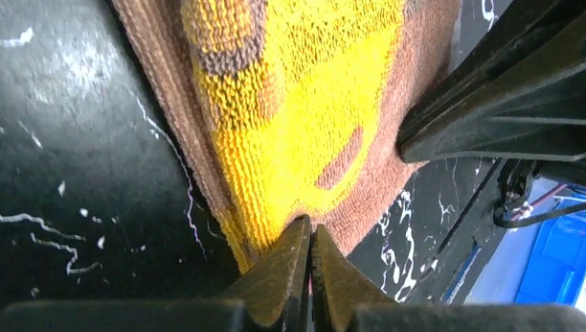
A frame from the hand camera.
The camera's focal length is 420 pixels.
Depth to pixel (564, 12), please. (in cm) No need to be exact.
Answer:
~14 centimeters
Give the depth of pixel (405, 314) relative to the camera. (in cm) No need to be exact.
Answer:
~3 centimeters
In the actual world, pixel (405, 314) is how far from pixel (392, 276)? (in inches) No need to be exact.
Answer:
~9 inches
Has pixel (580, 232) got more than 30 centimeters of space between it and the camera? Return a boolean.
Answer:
True
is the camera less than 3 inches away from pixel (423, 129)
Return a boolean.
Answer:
False
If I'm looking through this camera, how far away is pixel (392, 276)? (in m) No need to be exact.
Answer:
~0.24 meters
